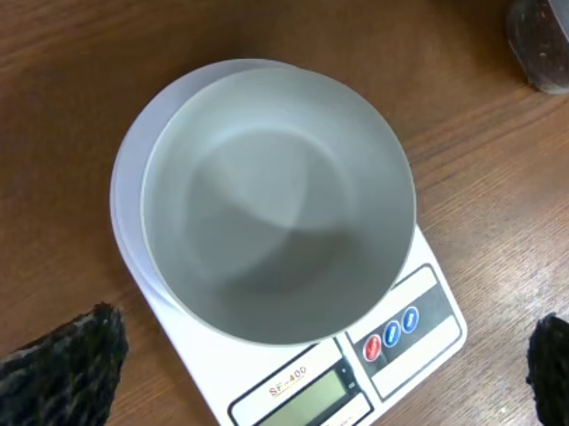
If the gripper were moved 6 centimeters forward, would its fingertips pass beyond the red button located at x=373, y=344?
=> no
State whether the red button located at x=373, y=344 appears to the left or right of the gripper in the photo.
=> right
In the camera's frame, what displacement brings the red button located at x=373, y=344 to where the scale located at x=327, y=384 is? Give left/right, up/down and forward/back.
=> 2.7 centimeters to the left; 1.9 centimeters down; 1.2 centimeters back
